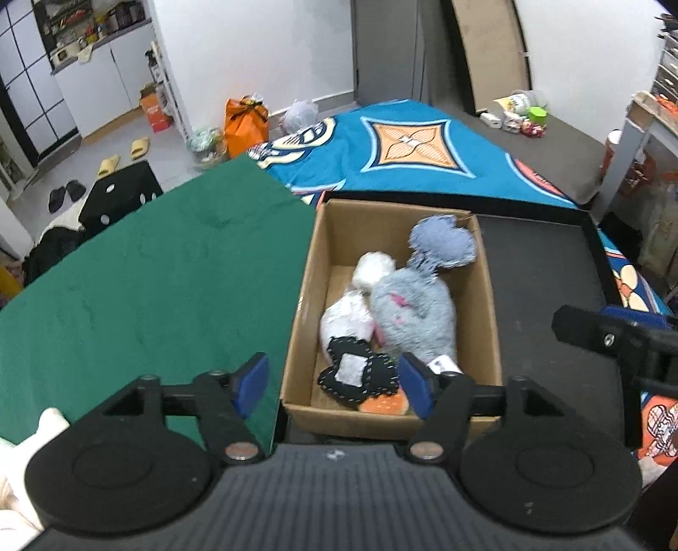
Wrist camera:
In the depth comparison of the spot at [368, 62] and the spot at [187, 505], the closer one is the spot at [187, 505].
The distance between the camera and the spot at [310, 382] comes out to 27.1 centimeters.
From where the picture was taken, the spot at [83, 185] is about 133.7 centimeters away.
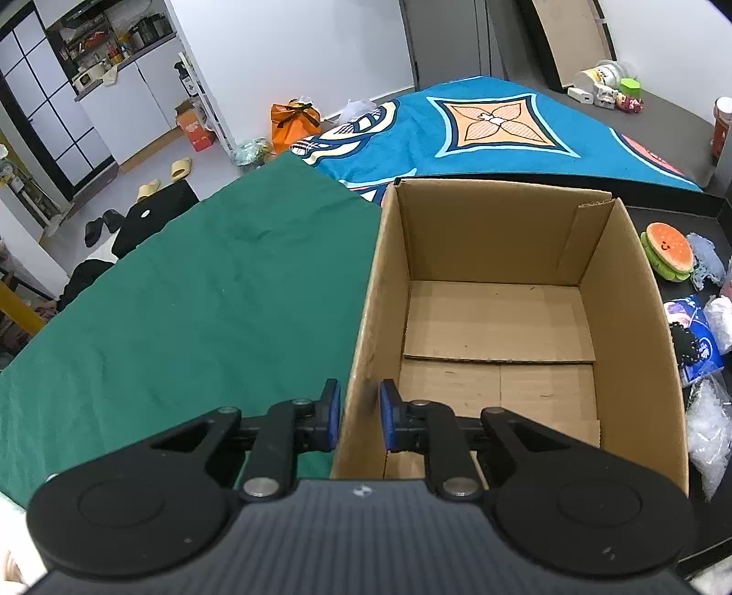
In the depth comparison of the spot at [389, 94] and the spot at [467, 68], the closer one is the spot at [467, 68].
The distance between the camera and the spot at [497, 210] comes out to 20.0 centimeters.
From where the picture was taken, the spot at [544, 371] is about 20.3 centimeters away.
